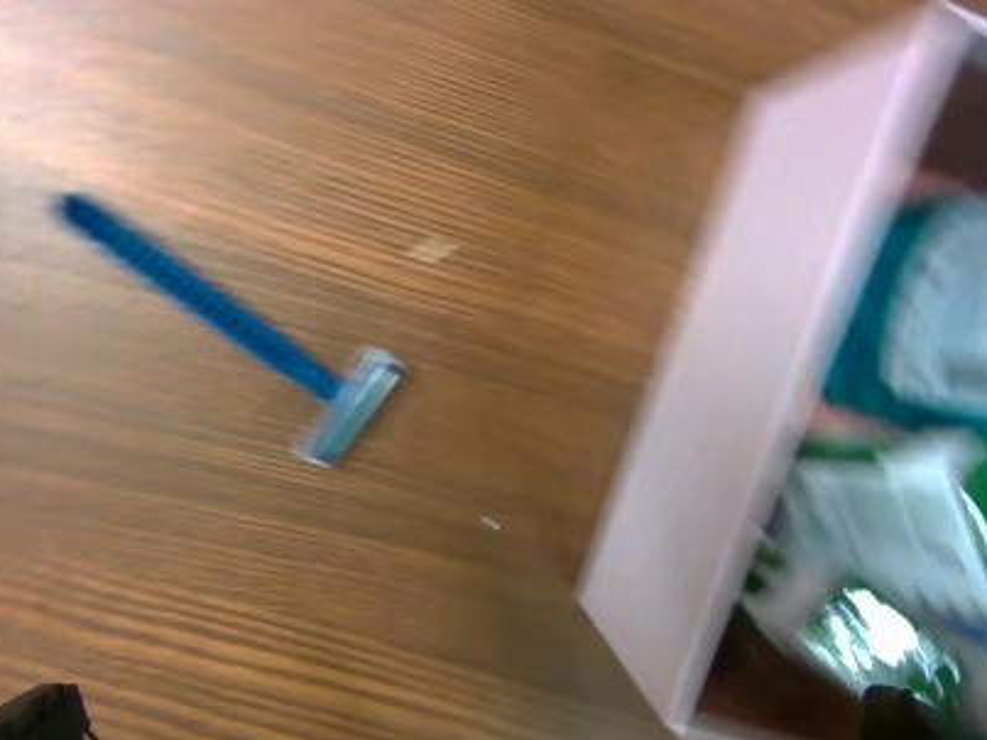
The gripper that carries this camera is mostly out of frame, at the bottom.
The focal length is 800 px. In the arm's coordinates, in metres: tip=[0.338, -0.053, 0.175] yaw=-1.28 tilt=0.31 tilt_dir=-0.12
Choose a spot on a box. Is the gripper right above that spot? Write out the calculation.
Box: at (841, 155)
Going straight down, the gripper lands at: (400, 448)
Gap right in the image ≈ 0.112 m
Gap up in the image ≈ 0.090 m
Image right, in the arm's axes = (cos(yaw), sin(yaw)) = (cos(-1.28), sin(-1.28)) = (0.287, -0.958)
Image up, in the arm's axes = (-sin(yaw), cos(yaw)) = (0.958, 0.287)
Move = gap right × image right + gap up × image up = 0.112 × (0.287, -0.958) + 0.090 × (0.958, 0.287) = (0.118, -0.081) m
New position = tip + move = (0.338, -0.053) + (0.118, -0.081) = (0.456, -0.134) m
Distance to move = √(0.118² + (-0.081)²) = 0.143 m
Lined up (within 0.02 m)? 0.143 ≥ 0.02, so no
